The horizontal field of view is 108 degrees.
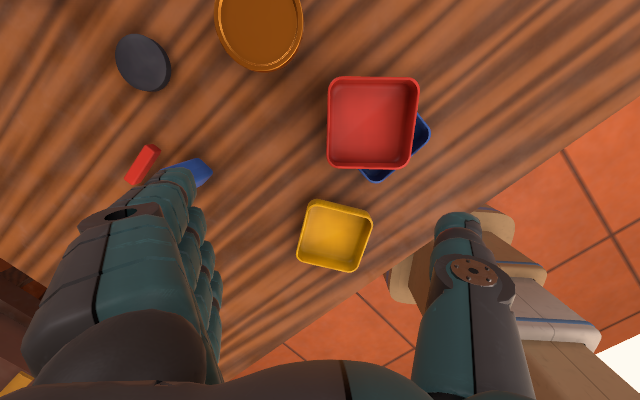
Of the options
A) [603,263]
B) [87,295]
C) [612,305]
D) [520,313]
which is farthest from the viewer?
[612,305]

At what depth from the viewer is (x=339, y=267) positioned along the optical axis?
1.200 feet

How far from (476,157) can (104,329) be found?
39.5 centimetres

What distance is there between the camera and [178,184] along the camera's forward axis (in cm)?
13.4

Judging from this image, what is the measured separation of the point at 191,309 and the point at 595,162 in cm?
171.2

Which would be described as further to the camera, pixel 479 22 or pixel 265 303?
pixel 265 303

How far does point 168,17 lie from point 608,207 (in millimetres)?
1885

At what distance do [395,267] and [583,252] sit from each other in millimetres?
1088

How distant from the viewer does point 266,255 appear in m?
0.391

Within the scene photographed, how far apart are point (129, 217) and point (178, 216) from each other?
26mm

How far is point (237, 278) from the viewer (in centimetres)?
40.7

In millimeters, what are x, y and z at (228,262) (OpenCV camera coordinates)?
(-155, 106, 397)

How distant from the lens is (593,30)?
0.277m

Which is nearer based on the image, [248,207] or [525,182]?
[248,207]

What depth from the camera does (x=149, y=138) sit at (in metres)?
0.331

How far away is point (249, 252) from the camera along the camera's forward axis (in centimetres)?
38.9

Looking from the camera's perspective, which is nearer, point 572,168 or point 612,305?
point 572,168

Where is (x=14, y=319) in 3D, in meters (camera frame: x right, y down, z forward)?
(-1.147, 0.449, 0.882)

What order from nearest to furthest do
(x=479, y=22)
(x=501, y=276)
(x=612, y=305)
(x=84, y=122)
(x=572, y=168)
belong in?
(x=501, y=276) < (x=479, y=22) < (x=84, y=122) < (x=572, y=168) < (x=612, y=305)

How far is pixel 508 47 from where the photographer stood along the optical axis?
0.934 feet

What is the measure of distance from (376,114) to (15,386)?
4.931ft

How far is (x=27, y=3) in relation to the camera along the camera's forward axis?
281mm

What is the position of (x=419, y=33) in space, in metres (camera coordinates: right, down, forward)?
(0.119, -0.200, 0.282)
